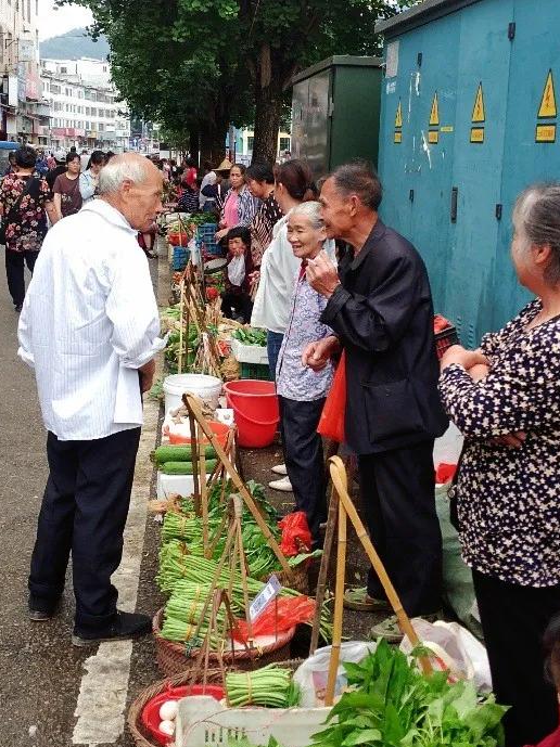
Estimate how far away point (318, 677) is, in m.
3.215
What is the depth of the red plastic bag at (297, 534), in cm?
466.0
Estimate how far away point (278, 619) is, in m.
3.750
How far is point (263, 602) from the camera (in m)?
3.400
